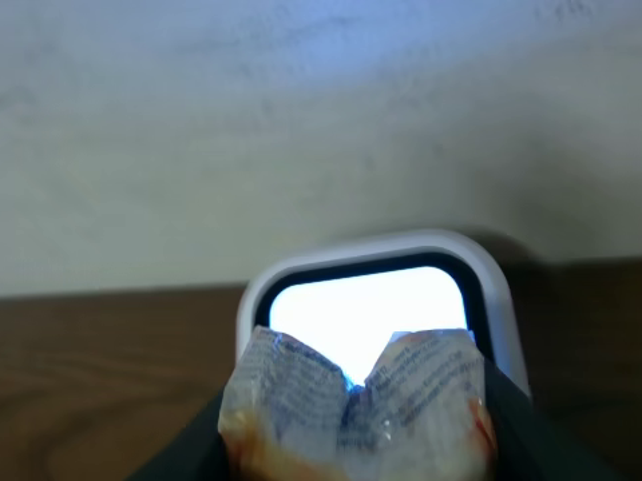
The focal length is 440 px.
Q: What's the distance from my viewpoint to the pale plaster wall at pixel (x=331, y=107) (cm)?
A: 15.4 cm.
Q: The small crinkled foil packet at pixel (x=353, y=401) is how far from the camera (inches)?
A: Roughly 3.1 in from the viewpoint.
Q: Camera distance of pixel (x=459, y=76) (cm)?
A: I'd say 13.5 cm.
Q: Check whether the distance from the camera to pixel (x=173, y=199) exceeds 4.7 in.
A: yes
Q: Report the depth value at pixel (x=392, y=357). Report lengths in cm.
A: Close to 8.1 cm.
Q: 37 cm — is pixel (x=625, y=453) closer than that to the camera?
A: yes
